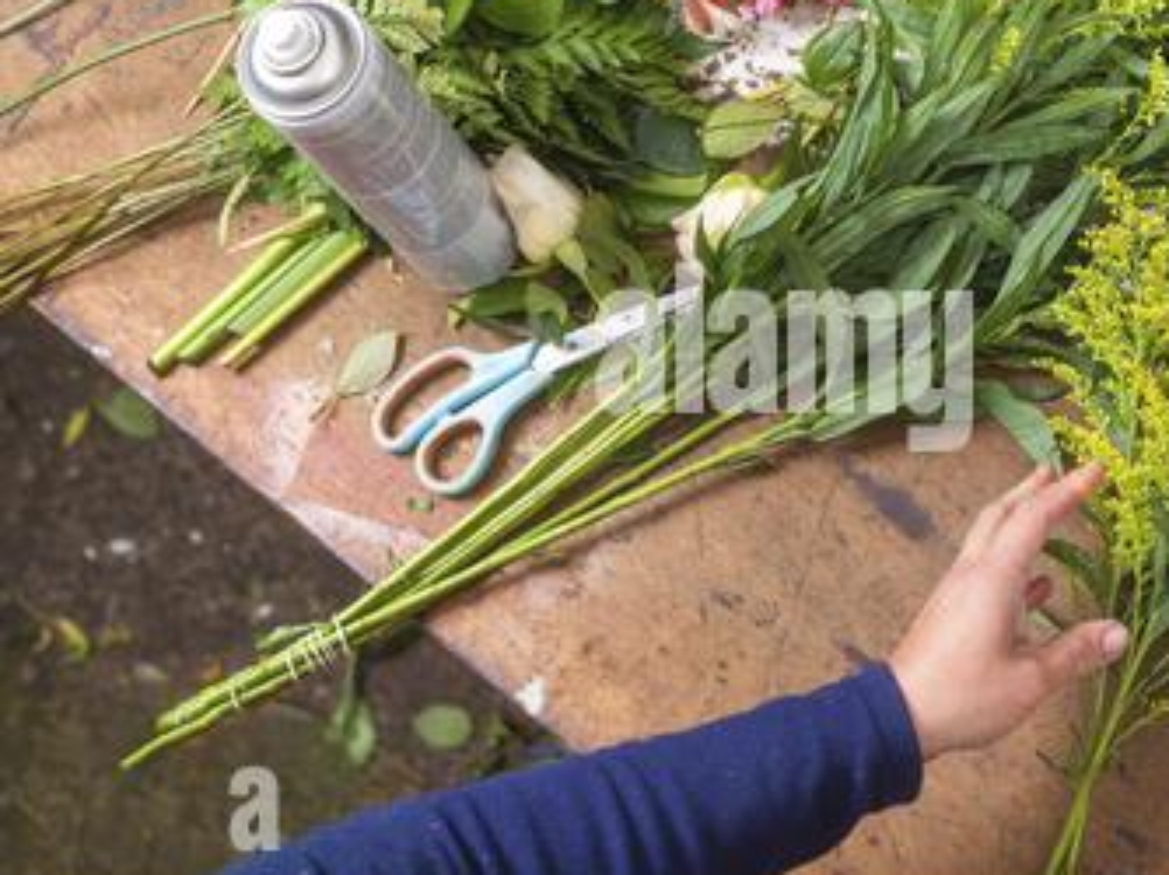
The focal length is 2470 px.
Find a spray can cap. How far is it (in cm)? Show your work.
Location: (299, 57)
Endpoints: (260, 110), (337, 5)
Size in the image = sqrt((337 - 260)^2 + (110 - 5)^2) = 130 px
True size ≈ 5.6 cm
Depth = focal length * true size / size in the image = 2470 * 5.6 / 130 = 106.4 cm
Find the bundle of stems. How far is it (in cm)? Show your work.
Location: (264, 295)
Endpoints: (159, 372), (358, 229)
Size in the image = sqrt((358 - 159)^2 + (372 - 229)^2) = 245 px
True size ≈ 12.4 cm
Depth = focal length * true size / size in the image = 2470 * 12.4 / 245 = 125.0 cm
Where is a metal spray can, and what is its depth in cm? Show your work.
Location: (376, 138)
Endpoints: (264, 12), (498, 278)
Size in the image = sqrt((498 - 264)^2 + (278 - 12)^2) = 354 px
True size ≈ 15.6 cm
Depth = focal length * true size / size in the image = 2470 * 15.6 / 354 = 108.8 cm
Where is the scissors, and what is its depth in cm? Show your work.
Location: (498, 393)
Endpoints: (386, 449), (698, 288)
Size in the image = sqrt((698 - 386)^2 + (449 - 288)^2) = 351 px
True size ≈ 17.3 cm
Depth = focal length * true size / size in the image = 2470 * 17.3 / 351 = 121.7 cm
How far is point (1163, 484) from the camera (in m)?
1.127
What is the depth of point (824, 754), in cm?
108.6
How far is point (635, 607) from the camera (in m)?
1.224
